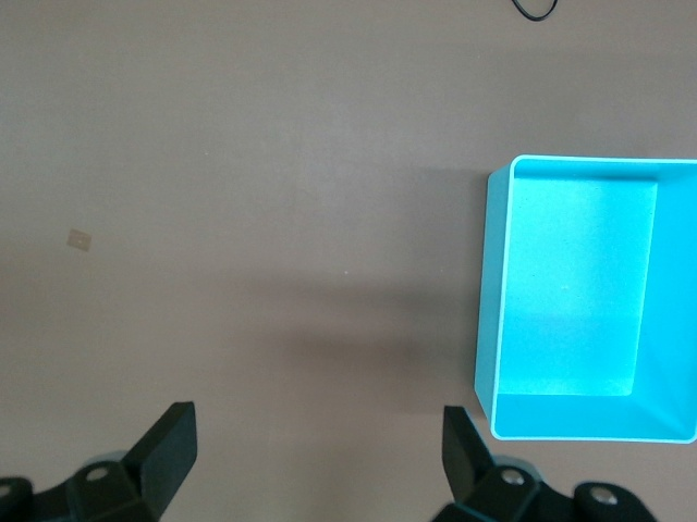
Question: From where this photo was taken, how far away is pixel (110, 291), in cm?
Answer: 55.7 cm

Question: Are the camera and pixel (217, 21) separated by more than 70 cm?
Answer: no

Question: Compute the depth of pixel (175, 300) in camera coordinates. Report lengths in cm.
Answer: 55.9 cm

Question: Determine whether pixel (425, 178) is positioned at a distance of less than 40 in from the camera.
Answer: yes

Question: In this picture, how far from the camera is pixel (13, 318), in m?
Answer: 0.562 m

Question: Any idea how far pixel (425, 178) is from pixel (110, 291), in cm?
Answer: 44.0 cm

